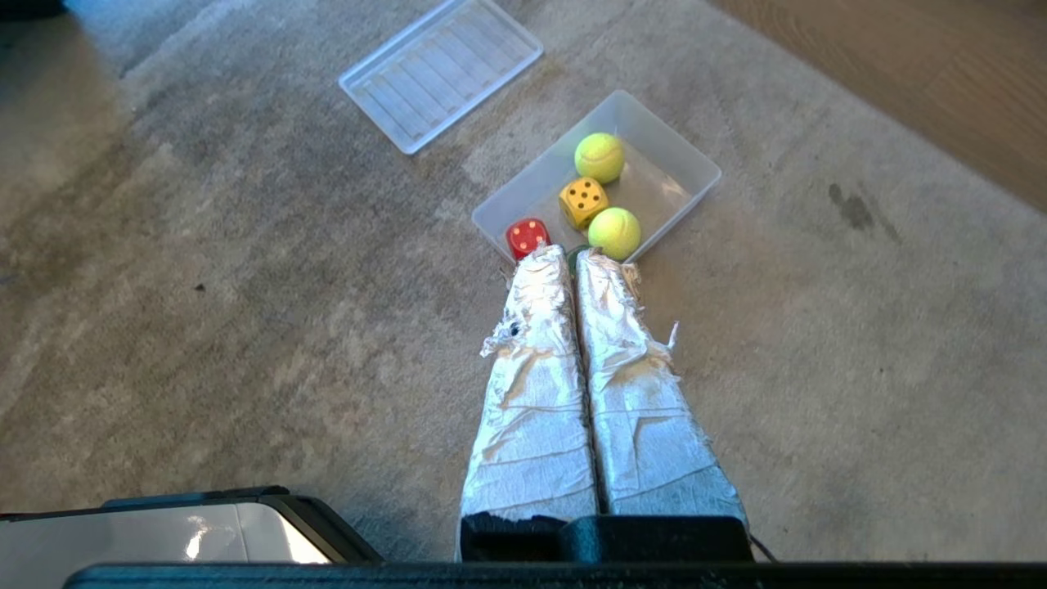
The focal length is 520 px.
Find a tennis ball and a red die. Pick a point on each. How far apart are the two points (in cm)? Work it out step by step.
Tennis ball: at (598, 154), depth: about 68.0 cm
Red die: at (525, 234), depth: about 66.5 cm
Gap in the image plane: about 14.3 cm
Depth gap = 68.0 - 66.5 = 1.5 cm
Straight-line distance = sqrt(gap in the image plane^2 + depth gap^2) = sqrt(14.3^2 + 1.5^2) = 14.4 cm
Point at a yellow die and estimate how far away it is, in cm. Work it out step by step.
Position in the image: (583, 197)
Opposite edges: (566, 217), (599, 184)
Span in the image = sqrt((599 - 566)^2 + (217 - 184)^2) = 47 px
True span: about 6.0 cm
Depth = focal length * true span / span in the image = 520 * 6.0 / 47 = 66.4 cm
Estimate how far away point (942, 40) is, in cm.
78.2
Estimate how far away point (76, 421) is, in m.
0.689
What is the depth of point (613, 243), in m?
0.645
